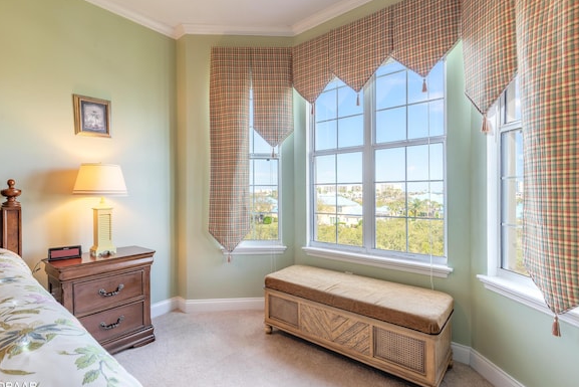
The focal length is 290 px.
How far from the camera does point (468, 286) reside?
221 cm

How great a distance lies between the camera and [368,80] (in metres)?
2.68

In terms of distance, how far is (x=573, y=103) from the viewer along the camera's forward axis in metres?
1.34

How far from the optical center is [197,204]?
3086 millimetres

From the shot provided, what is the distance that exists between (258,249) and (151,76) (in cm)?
209

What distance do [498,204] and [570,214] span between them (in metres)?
0.72

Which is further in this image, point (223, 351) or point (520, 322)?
point (223, 351)

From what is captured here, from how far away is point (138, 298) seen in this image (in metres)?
2.38

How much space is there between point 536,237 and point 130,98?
3.24m

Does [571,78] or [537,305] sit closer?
[571,78]

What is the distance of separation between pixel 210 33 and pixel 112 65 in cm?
102

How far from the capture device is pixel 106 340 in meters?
2.17

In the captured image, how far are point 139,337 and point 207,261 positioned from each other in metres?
0.92

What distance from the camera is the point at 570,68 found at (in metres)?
1.34

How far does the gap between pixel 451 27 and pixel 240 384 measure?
287 cm

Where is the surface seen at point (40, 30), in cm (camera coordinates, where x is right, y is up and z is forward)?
(-194, 126, 219)

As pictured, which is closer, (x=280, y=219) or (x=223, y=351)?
(x=223, y=351)

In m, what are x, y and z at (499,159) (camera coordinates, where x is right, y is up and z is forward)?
(1.42, 0.23, 2.05)

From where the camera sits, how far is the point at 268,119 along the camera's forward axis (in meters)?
3.02

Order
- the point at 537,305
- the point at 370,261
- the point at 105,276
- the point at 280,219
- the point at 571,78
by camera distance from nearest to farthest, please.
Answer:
the point at 571,78, the point at 537,305, the point at 105,276, the point at 370,261, the point at 280,219

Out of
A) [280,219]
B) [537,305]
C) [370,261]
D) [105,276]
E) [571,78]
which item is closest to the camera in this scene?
[571,78]

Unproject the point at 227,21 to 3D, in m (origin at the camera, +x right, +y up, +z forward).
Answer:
(-0.64, 1.75, 2.96)

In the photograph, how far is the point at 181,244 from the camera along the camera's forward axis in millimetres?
3128
